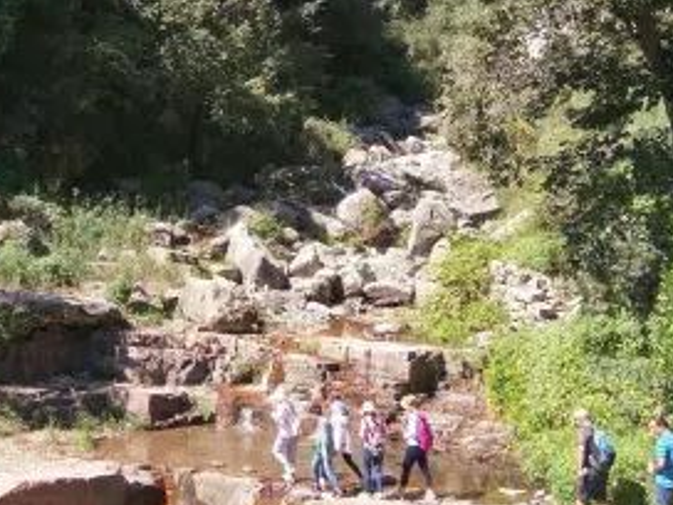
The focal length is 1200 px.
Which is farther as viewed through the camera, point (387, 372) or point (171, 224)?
point (171, 224)

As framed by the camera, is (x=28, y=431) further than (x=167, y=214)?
No

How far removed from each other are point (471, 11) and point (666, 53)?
15.8m

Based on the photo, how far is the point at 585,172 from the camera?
1734cm

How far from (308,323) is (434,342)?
88.4 inches

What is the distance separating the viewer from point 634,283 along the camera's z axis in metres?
15.6

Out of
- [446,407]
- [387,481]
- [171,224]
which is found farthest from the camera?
[171,224]

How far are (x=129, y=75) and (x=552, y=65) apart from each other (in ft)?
40.9

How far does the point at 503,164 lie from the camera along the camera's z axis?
1788cm

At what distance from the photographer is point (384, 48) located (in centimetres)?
3610

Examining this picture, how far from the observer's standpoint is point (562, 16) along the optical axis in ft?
50.2

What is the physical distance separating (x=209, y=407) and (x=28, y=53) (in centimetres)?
1170

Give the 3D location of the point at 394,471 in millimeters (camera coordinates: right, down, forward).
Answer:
(688, 2645, 15099)

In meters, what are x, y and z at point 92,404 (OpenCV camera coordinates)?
(-3.34, 2.07, 16.50)

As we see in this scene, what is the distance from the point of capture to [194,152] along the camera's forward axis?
28.0 metres

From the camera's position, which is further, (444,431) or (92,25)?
(92,25)

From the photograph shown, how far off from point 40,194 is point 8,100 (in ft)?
8.70

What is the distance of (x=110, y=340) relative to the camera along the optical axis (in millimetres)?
18836

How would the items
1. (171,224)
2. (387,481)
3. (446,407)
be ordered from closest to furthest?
(387,481), (446,407), (171,224)

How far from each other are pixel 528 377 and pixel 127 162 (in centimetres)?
1393

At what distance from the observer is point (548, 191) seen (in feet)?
60.8

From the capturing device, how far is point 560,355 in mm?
15367

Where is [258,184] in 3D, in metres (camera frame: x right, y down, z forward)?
(-1.82, -1.59, 27.99)
